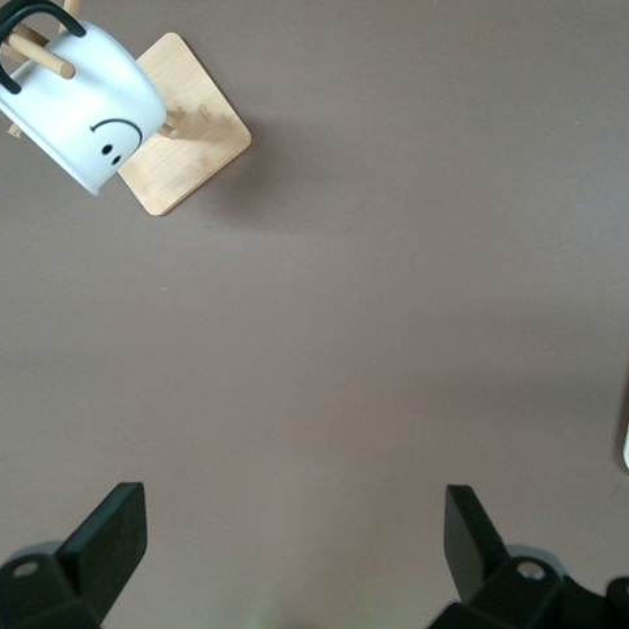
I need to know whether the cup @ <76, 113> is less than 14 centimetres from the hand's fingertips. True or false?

False.

